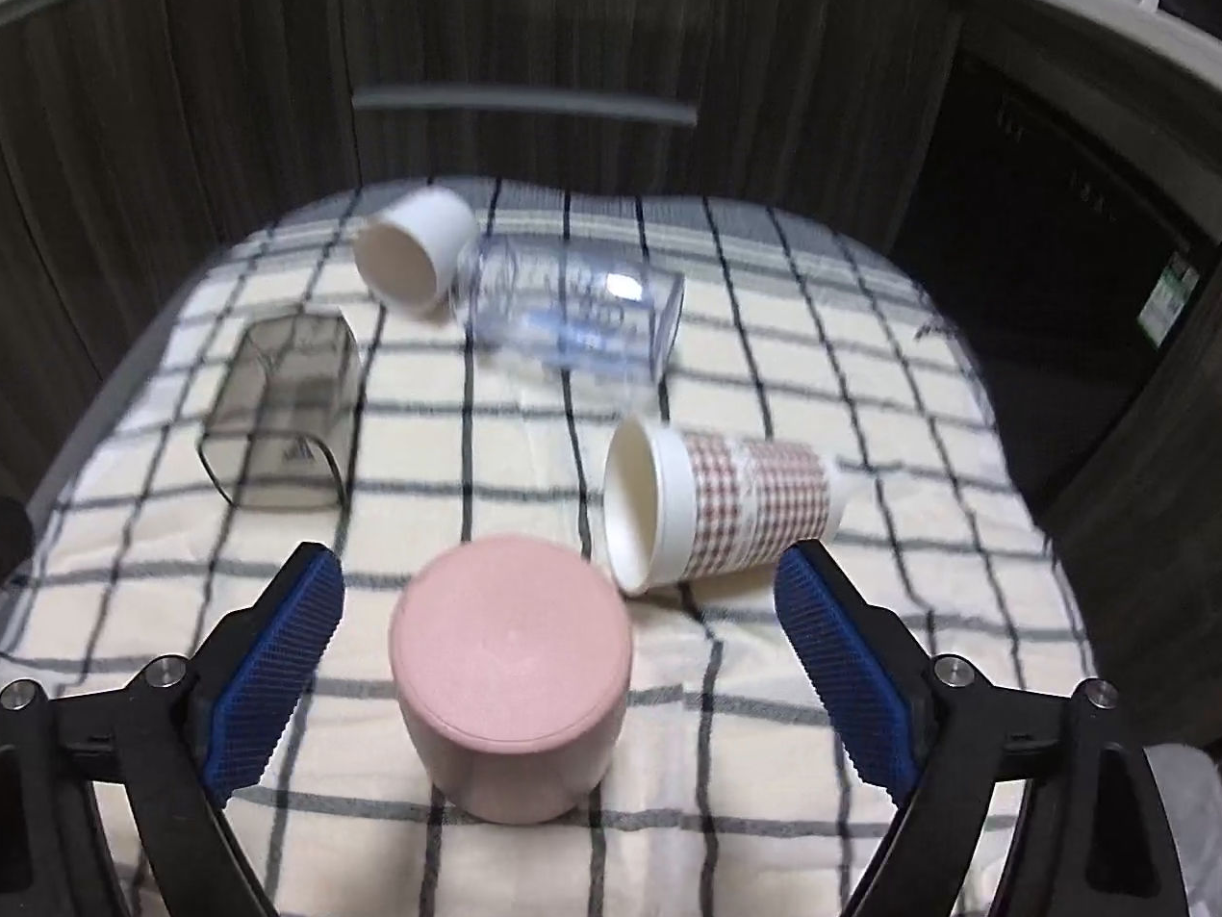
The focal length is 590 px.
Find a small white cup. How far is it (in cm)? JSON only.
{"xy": [416, 262], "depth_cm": 34.3}
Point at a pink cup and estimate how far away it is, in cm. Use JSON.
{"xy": [512, 674], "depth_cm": 12.1}
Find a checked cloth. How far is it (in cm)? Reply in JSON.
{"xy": [791, 351], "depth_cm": 36.6}
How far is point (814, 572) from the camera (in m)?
0.095
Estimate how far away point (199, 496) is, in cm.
26.2
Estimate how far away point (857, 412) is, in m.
0.328
